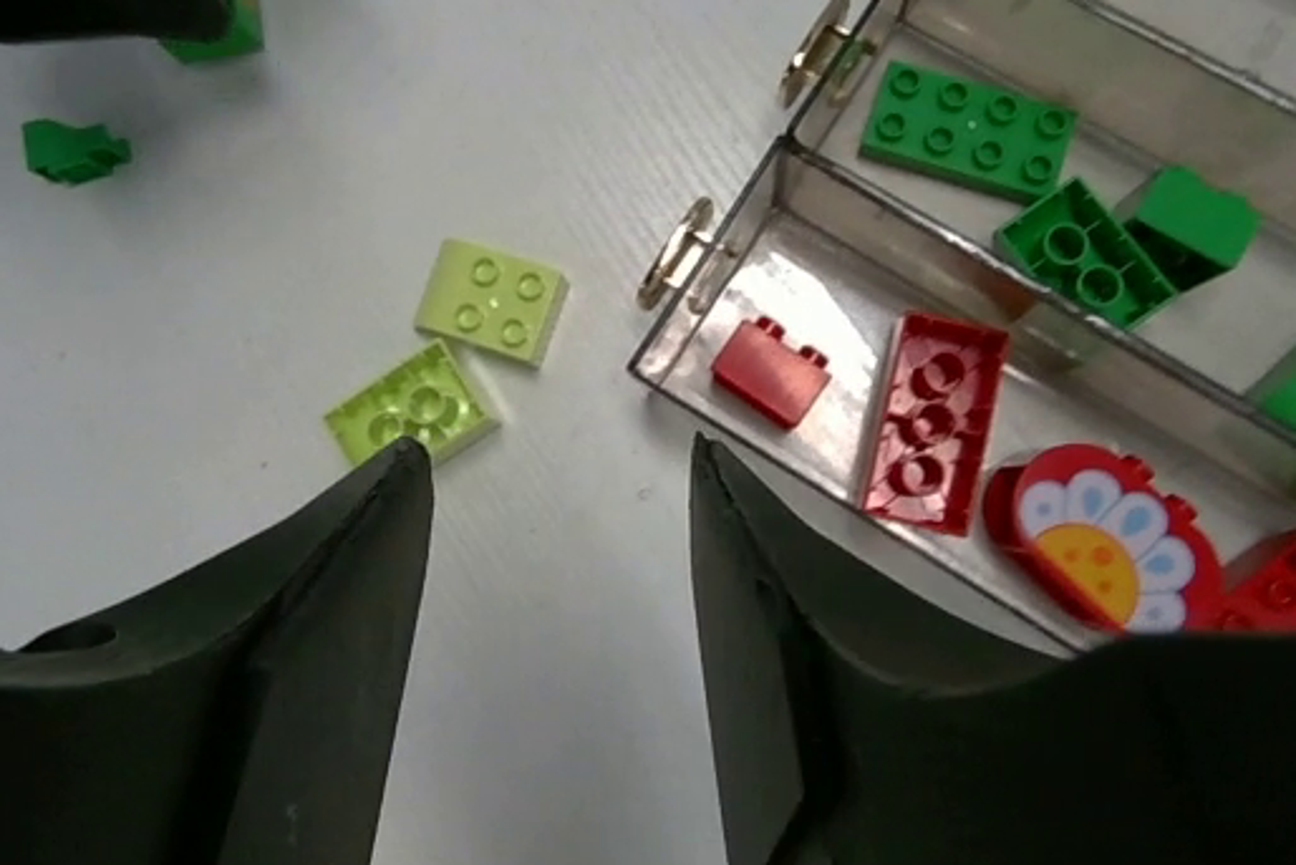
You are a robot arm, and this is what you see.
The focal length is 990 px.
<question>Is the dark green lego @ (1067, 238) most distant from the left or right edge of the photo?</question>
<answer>left</answer>
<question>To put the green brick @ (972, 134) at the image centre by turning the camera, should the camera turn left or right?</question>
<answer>right</answer>
